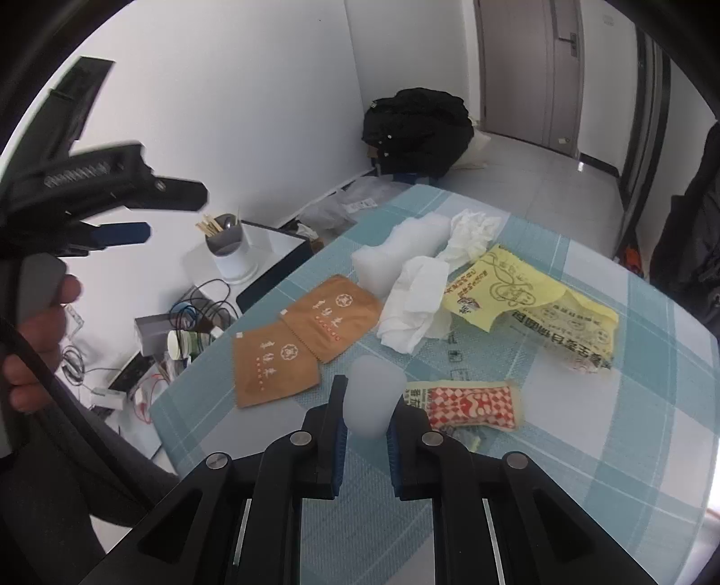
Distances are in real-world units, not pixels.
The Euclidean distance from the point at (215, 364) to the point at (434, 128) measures 101 centimetres.
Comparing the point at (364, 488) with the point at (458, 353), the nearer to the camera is the point at (364, 488).
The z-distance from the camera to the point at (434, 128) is 82 centimetres.
